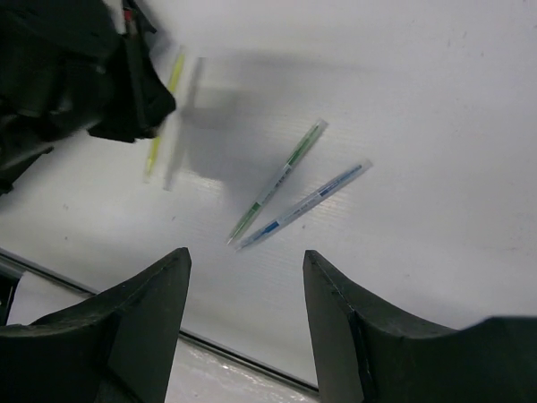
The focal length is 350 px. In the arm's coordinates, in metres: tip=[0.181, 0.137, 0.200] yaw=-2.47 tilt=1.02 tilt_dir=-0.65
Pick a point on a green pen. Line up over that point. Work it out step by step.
Green pen: at (315, 132)
Where the gripper would land: (330, 253)
Error right in the picture ≈ -0.012 m
Error up in the picture ≈ 0.115 m
Picture right, in the arm's axes = (cos(yaw), sin(yaw)) = (cos(-2.47), sin(-2.47)) = (-0.783, -0.622)
Picture up, in the arm's axes = (-sin(yaw), cos(yaw)) = (0.622, -0.783)
Move = error right × picture right + error up × picture up = -0.012 × (-0.783, -0.622) + 0.115 × (0.622, -0.783) = (0.081, -0.083) m
Goal = tip + move = (0.181, 0.137) + (0.081, -0.083) = (0.262, 0.054) m
Distance to move = √(0.081² + (-0.083)²) = 0.116 m
Lined up before the move (within 0.02 m)? 0.116 ≥ 0.02, so no
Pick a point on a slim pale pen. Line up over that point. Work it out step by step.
Slim pale pen: at (345, 178)
Where the gripper would land: (330, 253)
Error right in the picture ≈ 0.016 m
Error up in the picture ≈ 0.068 m
Picture right, in the arm's axes = (cos(yaw), sin(yaw)) = (cos(-2.47), sin(-2.47)) = (-0.783, -0.622)
Picture up, in the arm's axes = (-sin(yaw), cos(yaw)) = (0.622, -0.783)
Move = error right × picture right + error up × picture up = 0.016 × (-0.783, -0.622) + 0.068 × (0.622, -0.783) = (0.030, -0.063) m
Goal = tip + move = (0.181, 0.137) + (0.030, -0.063) = (0.211, 0.074) m
Distance to move = √(0.030² + (-0.063)²) = 0.070 m
Lined up before the move (within 0.02 m)? 0.070 ≥ 0.02, so no
